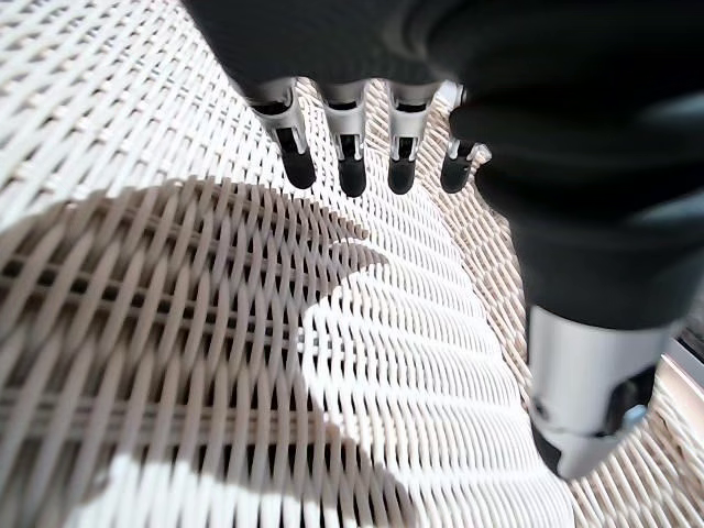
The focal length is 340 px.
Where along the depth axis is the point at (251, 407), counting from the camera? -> It's 10.1 cm away.
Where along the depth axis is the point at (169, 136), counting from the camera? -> It's 13.8 cm away.
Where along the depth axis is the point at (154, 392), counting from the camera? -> It's 8.6 cm away.
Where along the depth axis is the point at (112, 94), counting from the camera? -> It's 12.9 cm away.
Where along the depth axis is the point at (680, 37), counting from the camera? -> It's 3.8 cm away.
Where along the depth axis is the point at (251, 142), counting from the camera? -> It's 17.4 cm away.
